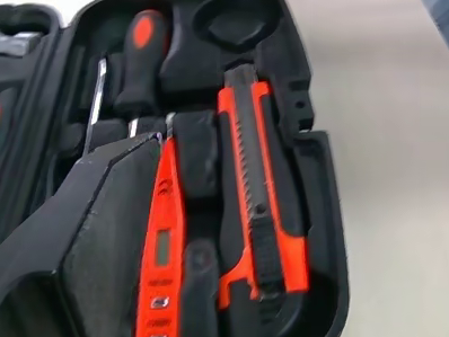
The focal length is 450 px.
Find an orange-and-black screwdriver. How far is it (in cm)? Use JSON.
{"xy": [264, 282], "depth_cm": 17.4}
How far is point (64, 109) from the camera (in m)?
0.23
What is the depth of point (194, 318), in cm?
16.6
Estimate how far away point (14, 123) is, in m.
0.22
